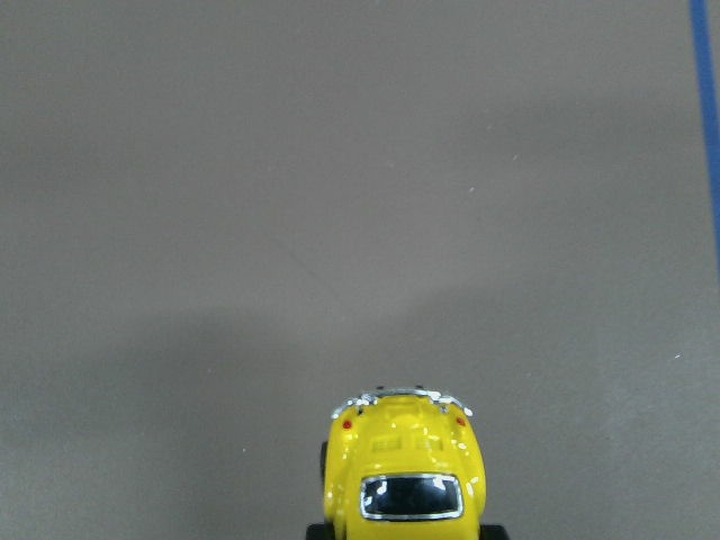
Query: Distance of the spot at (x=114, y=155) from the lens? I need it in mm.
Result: about 253 millimeters
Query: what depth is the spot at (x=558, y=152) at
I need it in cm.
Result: about 26.5 centimeters
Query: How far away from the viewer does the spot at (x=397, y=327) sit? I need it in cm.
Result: about 25.4 centimeters
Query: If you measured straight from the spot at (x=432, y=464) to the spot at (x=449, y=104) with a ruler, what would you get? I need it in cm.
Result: about 19.4 centimeters
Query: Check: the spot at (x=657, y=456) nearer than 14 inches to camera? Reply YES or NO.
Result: YES
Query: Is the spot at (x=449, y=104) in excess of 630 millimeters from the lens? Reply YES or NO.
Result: NO
